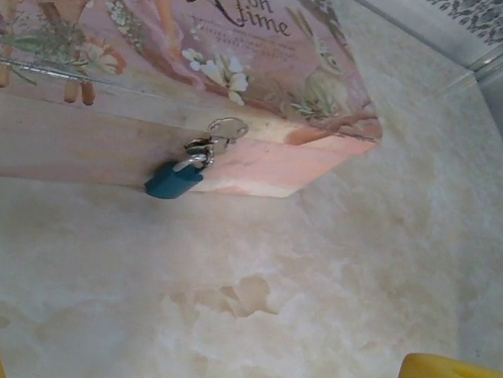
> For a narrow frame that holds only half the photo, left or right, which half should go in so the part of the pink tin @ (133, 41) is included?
left
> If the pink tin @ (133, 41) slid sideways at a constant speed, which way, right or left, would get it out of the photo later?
right
